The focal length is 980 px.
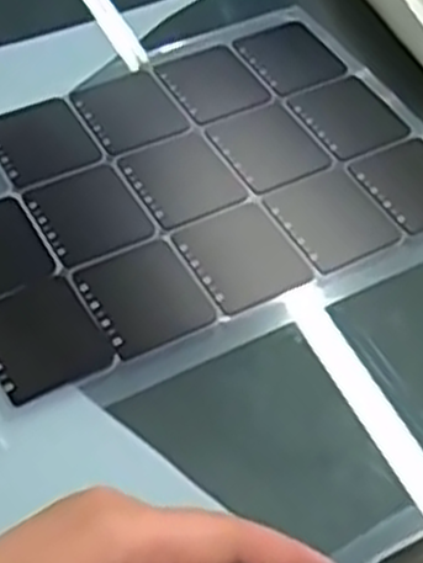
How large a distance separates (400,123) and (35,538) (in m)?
0.315

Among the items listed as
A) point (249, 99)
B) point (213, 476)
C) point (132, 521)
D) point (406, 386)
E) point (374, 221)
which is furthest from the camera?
point (406, 386)

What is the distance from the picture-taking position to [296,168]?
0.506 meters

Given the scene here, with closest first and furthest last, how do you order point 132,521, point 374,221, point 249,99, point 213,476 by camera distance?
point 132,521 → point 213,476 → point 374,221 → point 249,99

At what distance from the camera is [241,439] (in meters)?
0.420

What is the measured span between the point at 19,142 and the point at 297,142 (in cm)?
14.7

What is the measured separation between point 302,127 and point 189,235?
0.324 ft

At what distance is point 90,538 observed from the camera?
31.4 cm

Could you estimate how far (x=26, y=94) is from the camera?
52.9cm

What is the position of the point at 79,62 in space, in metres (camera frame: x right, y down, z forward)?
(-0.075, -0.125, 0.552)

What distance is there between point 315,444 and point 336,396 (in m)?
0.025

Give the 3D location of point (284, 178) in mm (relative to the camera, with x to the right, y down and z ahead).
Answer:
(37, -54, 503)

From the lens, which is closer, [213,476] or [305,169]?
[213,476]

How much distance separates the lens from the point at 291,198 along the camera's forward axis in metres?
0.493

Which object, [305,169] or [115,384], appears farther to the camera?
[305,169]

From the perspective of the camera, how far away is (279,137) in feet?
1.707

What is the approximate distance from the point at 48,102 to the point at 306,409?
0.730 ft

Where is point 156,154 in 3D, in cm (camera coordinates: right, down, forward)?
(-2.9, -6.7, 51.2)

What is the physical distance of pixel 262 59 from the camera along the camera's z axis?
0.562 metres

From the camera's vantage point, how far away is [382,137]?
525mm

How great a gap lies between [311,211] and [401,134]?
8.0 cm

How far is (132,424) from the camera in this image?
41.8cm

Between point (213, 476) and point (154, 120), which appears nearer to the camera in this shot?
point (213, 476)
